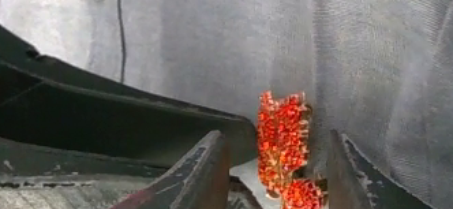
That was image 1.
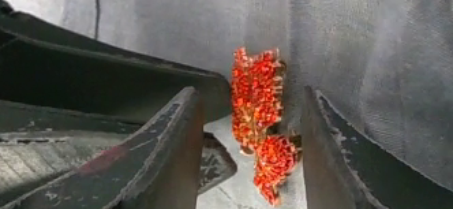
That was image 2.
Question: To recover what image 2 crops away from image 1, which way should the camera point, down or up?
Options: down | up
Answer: up

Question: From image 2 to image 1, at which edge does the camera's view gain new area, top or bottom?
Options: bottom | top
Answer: top

